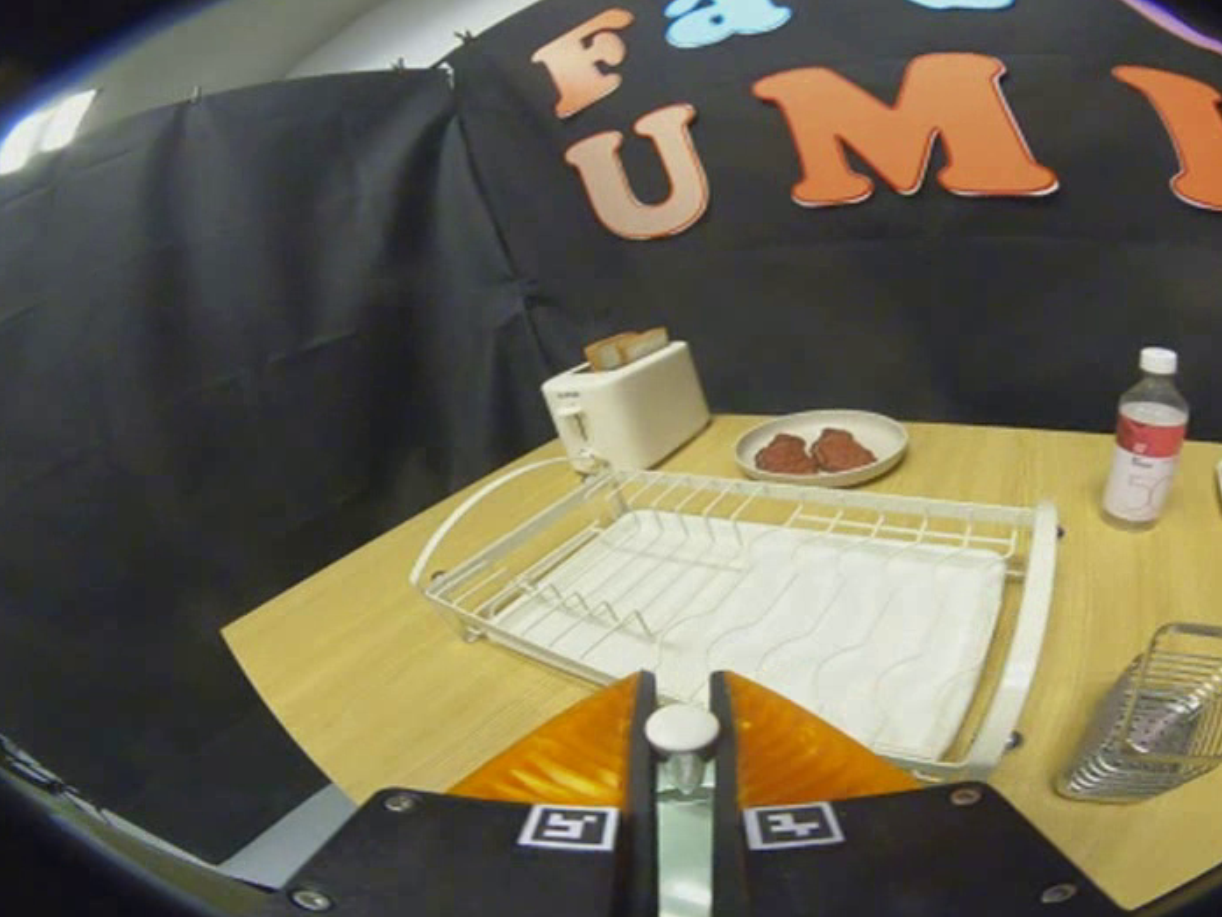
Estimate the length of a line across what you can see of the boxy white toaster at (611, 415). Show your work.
True span: about 19.3 cm
Opposite edges: (558, 432), (701, 389)
Span in the image = sqrt((701 - 558)^2 + (432 - 389)^2) = 149 px
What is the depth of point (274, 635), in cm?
52.9
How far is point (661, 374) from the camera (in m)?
0.693
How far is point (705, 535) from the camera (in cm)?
52.6
